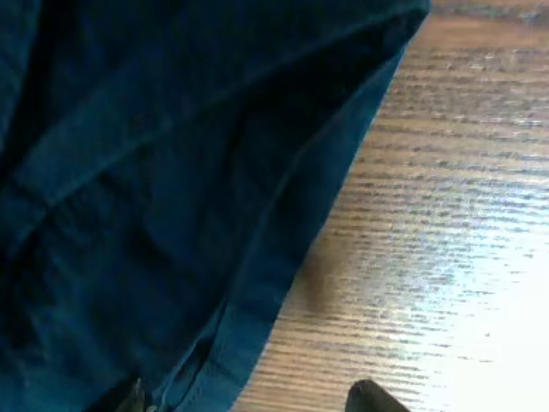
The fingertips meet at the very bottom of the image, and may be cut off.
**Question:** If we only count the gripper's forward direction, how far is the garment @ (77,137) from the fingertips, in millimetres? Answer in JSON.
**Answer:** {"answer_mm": 31}

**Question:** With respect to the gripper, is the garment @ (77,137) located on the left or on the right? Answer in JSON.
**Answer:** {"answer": "left"}

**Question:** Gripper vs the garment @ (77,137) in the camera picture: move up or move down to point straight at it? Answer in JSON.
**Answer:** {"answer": "up"}

